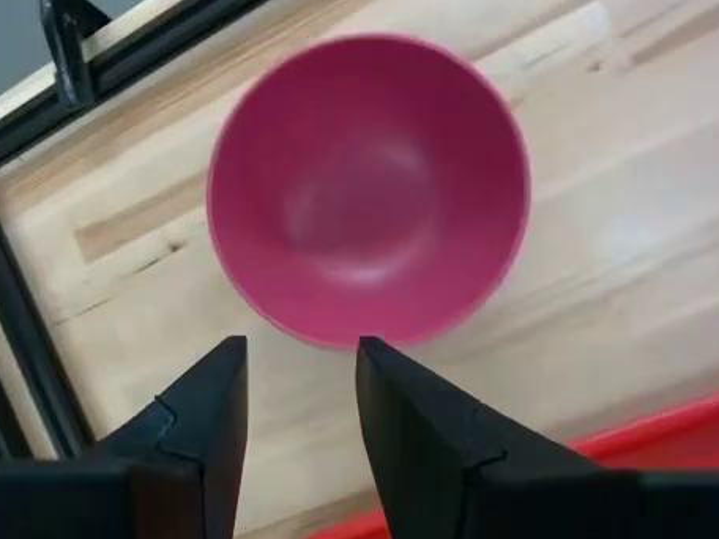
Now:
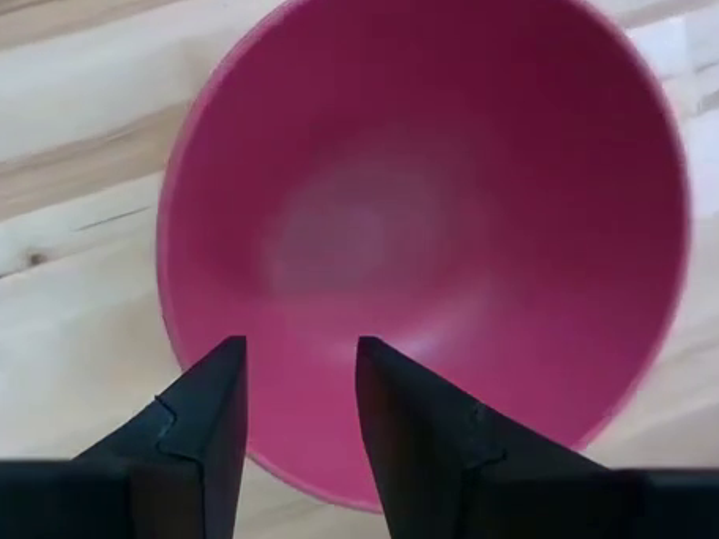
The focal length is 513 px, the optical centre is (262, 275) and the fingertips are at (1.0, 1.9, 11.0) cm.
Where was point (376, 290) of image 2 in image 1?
[366, 235]
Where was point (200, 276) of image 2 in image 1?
[251, 247]
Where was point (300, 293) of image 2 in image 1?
[317, 244]
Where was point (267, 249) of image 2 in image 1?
[291, 220]
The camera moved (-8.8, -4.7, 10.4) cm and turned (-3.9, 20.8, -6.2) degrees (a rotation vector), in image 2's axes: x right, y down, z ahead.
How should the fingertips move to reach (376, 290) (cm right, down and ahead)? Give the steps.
In image 1: (366, 235)
Lens distortion: small
With the camera's turn undone = (366, 235) rotated by (3.9, -20.8, 6.2) degrees = (184, 201)
Disparity in x = 184 − 376 = -192 px
Pixels from centre = 184 − 262 = -78 px
Depth = (focal length × move right − pixels from centre × move ahead) / disparity = (513 × (-8.8) − (-78) × 10.4) / (-192) = (-4514.4 − (-811.2)) / (-192) = -3703.2 / (-192) = 19.3 cm
Right of the camera = (x − centre x) × depth / focal length = (376 − 262) × 19.3 / 513 = 4.3 cm
Down from the camera = (y − centre y) × depth / focal length = (290 − 275) × 19.3 / 513 = 0.6 cm
From the fingertips = (right, down, depth) − fingertips = (4.3, 0.6, 19.3) − (1.0, 1.9, 11.0) = (3.3, -1.3, 8.3) cm
Between the fingers? no
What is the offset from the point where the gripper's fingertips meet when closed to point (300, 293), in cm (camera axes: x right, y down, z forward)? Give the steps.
In image 1: (317, 244)
Lens distortion: small
With the camera's turn undone = (317, 244) rotated by (3.9, -20.8, 6.2) degrees = (133, 203)
Disparity in x = 133 − 300 = -167 px
Pixels from centre = 133 − 262 = -129 px
Depth = (focal length × move right − pixels from centre × move ahead) / disparity = (513 × (-8.8) − (-129) × 10.4) / (-167) = (-4514.4 − (-1341.6)) / (-167) = -3172.8 / (-167) = 19.0 cm
Right of the camera = (x − centre x) × depth / focal length = (300 − 262) × 19.0 / 513 = 1.4 cm
Down from the camera = (y − centre y) × depth / focal length = (293 − 275) × 19.0 / 513 = 0.7 cm
From the fingertips = (right, down, depth) − fingertips = (1.4, 0.7, 19.0) − (1.0, 1.9, 11.0) = (0.4, -1.2, 8.0) cm
Between the fingers? no
